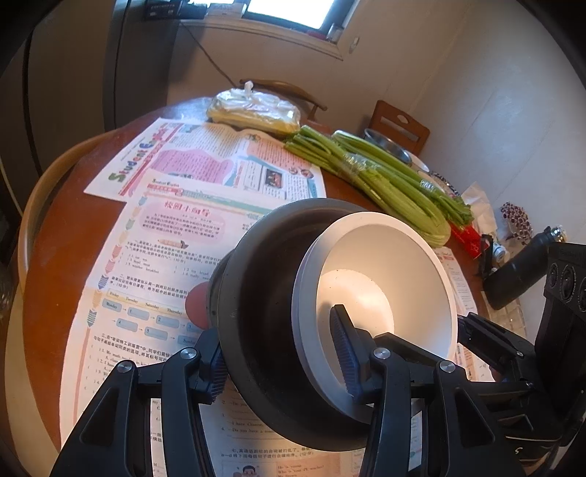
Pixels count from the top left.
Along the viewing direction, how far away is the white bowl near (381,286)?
14.7 centimetres
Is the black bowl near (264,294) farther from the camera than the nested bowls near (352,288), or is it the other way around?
The nested bowls
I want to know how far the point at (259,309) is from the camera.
10.8 centimetres
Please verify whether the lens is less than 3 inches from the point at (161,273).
Nope
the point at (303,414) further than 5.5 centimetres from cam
Yep
